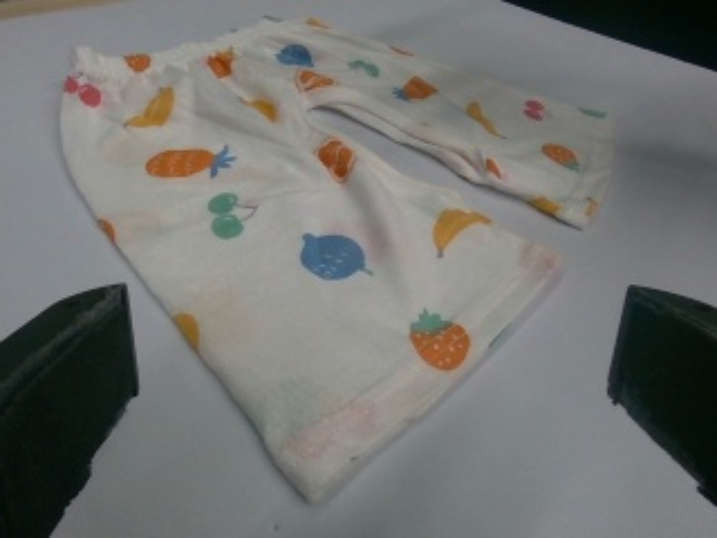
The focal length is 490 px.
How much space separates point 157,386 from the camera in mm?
157

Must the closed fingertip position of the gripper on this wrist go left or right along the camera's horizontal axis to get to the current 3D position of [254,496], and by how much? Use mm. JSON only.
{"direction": "left", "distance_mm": 33}

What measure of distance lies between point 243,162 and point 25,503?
0.214 meters

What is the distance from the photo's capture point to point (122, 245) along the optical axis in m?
0.197

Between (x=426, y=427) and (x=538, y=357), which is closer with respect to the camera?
(x=426, y=427)

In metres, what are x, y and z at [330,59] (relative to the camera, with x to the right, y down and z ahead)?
(-0.022, -0.159, 0.367)

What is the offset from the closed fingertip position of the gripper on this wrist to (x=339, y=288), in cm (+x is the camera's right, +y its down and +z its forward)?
(-1.1, 0.0, 8.8)

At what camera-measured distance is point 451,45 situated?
429 mm

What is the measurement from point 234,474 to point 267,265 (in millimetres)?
87

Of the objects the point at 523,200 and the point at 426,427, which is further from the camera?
the point at 523,200

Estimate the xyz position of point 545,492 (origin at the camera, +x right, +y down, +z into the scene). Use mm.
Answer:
(59, 71, 158)

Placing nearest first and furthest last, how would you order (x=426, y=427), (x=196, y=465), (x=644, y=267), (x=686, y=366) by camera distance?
(x=686, y=366) < (x=196, y=465) < (x=426, y=427) < (x=644, y=267)

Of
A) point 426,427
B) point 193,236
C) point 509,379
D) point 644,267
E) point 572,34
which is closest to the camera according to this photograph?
point 426,427

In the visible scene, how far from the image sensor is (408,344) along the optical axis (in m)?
0.187

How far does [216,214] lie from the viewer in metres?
0.220

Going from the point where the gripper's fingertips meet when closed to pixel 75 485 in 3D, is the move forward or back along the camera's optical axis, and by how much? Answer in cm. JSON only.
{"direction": "back", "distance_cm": 5.1}

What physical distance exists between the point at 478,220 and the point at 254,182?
113 mm

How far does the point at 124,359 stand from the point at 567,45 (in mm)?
525

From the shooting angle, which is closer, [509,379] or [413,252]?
[509,379]

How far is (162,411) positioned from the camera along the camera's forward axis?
151mm

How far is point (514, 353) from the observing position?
19.6 centimetres

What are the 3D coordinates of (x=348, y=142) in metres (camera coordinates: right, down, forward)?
(-0.006, -0.069, 0.265)

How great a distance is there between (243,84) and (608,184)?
0.232 m

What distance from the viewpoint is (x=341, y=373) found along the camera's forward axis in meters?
0.172

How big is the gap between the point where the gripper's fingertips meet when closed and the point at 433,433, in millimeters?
73

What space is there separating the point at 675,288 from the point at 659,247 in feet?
0.097

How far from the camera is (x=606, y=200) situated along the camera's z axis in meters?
0.290
